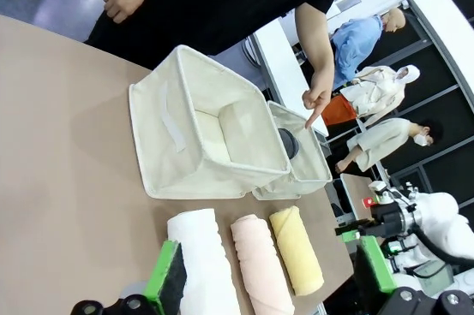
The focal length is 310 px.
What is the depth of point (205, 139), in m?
0.66
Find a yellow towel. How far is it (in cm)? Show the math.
Pixel: (290, 233)
Endpoints: (282, 211), (312, 292)
Apparent span = √((312 − 282)² + (292 − 211)²) = 86 px
True span ≈ 20.7 cm
Distance = focal length × true span / apparent span = 310 × 20.7 / 86 = 74.6 cm
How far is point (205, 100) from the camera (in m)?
0.65
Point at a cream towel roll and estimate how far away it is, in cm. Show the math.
Pixel: (263, 276)
Endpoints: (242, 276), (280, 264)
Apparent span = √((280 − 242)² + (276 − 264)²) = 40 px
True span ≈ 7.6 cm
Distance = focal length × true span / apparent span = 310 × 7.6 / 40 = 58.9 cm
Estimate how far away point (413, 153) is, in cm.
366.8
